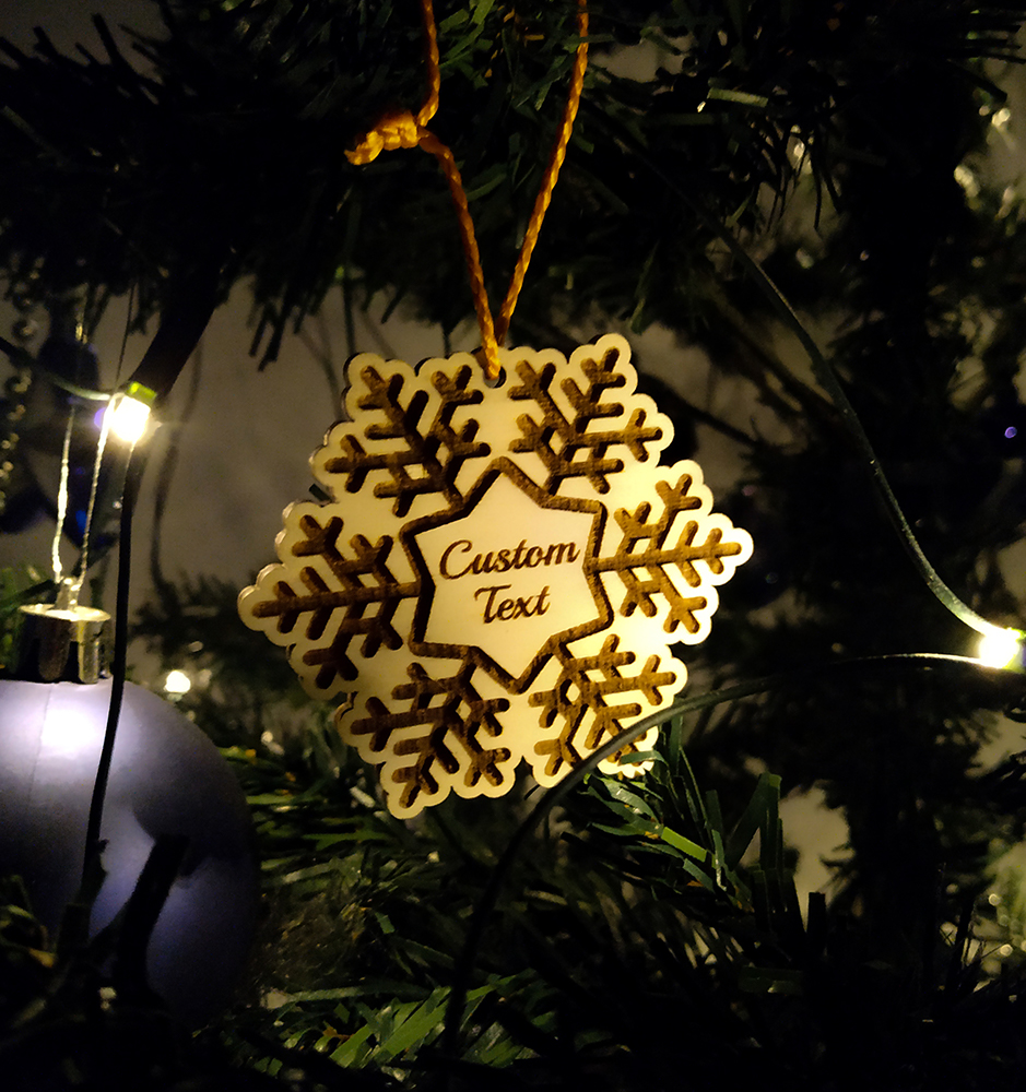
What is the Euclidean distance between the spot at column 879, row 307 and the wooden snowflake ornament near column 493, row 570?
(1) 17.2 centimetres
(2) 10.7 centimetres
(3) 27.6 centimetres
(4) 44.3 centimetres
Answer:
(2)
What distance is the star-shaped center panel from the camera at?
(1) 18.7 centimetres
(2) 9.0 centimetres
Answer:
(1)
Does the knot in gold cord fall at a range of less than 40 centimetres from the camera?
(1) No
(2) Yes
Answer:
(2)
Measured from the camera, is the spot at column 61, row 245 farther than the spot at column 879, row 307?
(1) No
(2) Yes
Answer:
(1)
camera to the wooden snowflake ornament distance pls
(1) 76.4 centimetres
(2) 9.2 centimetres
(3) 37.8 centimetres
(4) 18.7 centimetres
Answer:
(4)
